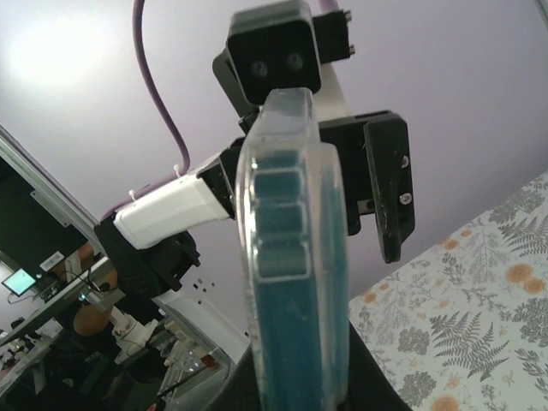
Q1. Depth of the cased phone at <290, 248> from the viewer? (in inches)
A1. I'd estimate 2.0 in.

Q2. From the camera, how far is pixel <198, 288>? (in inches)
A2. 21.6 in.

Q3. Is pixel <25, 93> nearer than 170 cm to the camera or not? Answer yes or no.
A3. yes

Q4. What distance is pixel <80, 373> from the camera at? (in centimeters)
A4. 334.2 cm from the camera.

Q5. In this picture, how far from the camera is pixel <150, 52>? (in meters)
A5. About 0.725 m from the camera.

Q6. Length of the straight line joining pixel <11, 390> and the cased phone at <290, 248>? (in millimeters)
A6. Looks like 3898 mm.

